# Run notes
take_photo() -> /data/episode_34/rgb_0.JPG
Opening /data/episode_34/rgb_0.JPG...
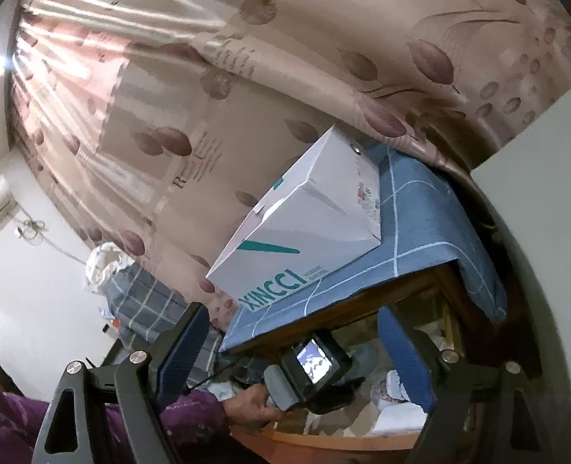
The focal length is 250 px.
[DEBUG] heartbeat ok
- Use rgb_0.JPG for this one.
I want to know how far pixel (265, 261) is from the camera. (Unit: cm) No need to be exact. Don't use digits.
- thirty-four centimetres
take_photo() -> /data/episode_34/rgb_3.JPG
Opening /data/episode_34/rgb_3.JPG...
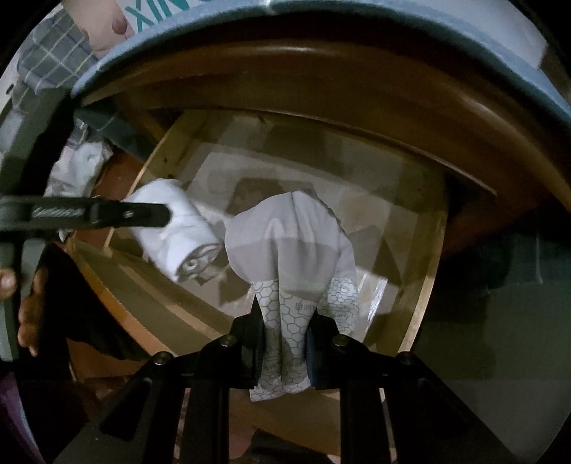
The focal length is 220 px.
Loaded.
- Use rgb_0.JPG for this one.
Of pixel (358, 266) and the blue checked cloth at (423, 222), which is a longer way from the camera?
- pixel (358, 266)
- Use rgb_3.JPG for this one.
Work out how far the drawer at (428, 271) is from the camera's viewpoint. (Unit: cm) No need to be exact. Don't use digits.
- fifteen centimetres
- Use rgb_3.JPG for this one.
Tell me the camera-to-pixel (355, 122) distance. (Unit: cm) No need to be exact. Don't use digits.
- eleven centimetres
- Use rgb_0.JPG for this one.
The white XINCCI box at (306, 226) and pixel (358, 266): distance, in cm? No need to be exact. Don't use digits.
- seven centimetres
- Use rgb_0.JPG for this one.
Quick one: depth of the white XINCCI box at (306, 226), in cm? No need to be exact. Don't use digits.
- twenty-eight centimetres
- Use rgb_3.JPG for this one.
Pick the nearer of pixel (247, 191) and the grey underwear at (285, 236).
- the grey underwear at (285, 236)
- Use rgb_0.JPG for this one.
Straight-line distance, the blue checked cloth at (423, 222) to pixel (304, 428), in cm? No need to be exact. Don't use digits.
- forty-eight centimetres
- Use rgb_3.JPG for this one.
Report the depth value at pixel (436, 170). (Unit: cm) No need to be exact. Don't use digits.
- twenty centimetres
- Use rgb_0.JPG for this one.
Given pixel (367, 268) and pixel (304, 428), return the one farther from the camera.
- pixel (304, 428)
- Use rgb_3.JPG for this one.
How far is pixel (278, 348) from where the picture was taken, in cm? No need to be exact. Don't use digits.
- nine centimetres
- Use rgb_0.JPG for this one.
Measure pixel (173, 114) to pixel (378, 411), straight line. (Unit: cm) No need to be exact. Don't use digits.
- eighty-one centimetres
